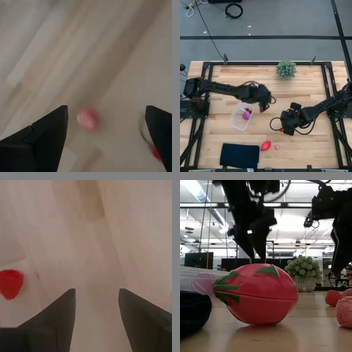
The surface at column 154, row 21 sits 21 centimetres from the camera.
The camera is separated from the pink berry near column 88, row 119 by 19 centimetres.
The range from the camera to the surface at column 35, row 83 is 23 centimetres.
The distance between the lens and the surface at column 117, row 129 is 20 centimetres.
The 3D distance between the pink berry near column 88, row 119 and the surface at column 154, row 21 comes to 16 centimetres.
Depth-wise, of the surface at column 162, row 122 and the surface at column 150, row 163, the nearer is the surface at column 162, row 122.
